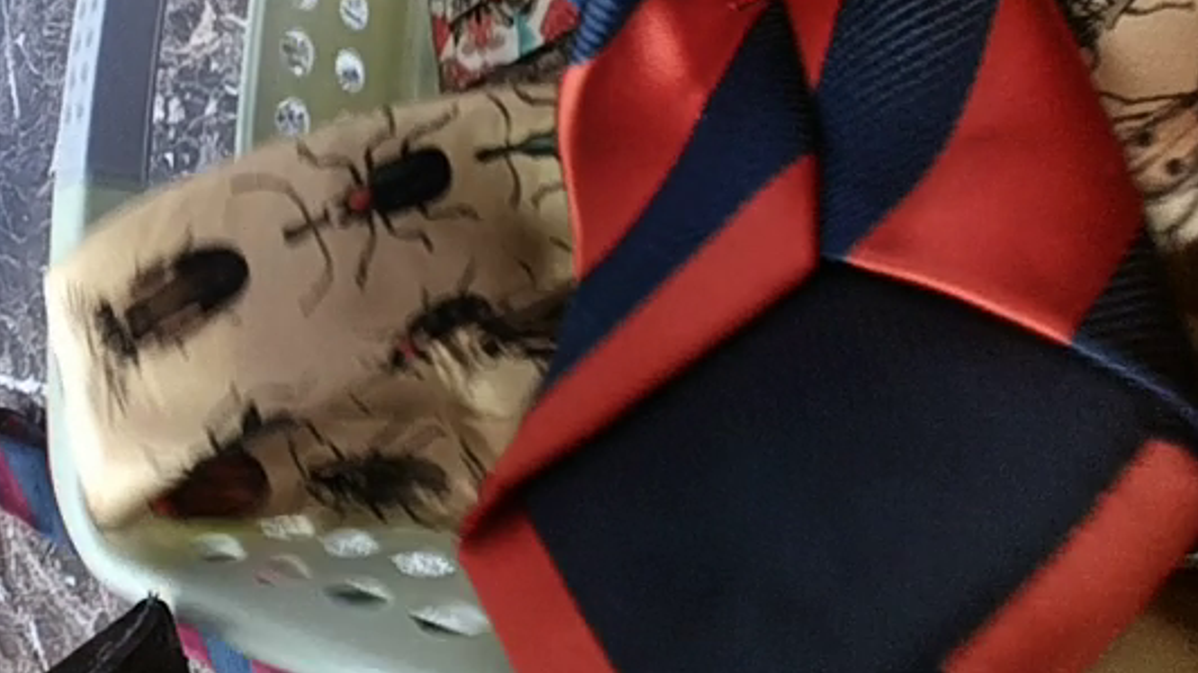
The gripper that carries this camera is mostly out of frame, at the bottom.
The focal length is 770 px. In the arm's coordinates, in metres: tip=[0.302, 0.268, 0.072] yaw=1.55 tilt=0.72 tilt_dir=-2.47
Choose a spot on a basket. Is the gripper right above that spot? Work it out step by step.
Basket: at (368, 613)
Spot straight below the gripper: (513, 655)
Error right in the image ≈ -0.016 m
Error up in the image ≈ 0.007 m
Image right, in the arm's axes = (cos(yaw), sin(yaw)) = (cos(1.55), sin(1.55)) = (0.021, 1.000)
Image up, in the arm's axes = (-sin(yaw), cos(yaw)) = (-1.000, 0.021)
Move = error right * image right + error up * image up = -0.016 * (0.021, 1.000) + 0.007 * (-1.000, 0.021) = (-0.007, -0.016) m
Target = tip + move = (0.302, 0.268) + (-0.007, -0.016) = (0.295, 0.252) m
Distance to move = sqrt((-0.007)^2 + (-0.016)^2) = 0.017 m
Lined up (within 0.02 m)? 0.017 < 0.02, so yes
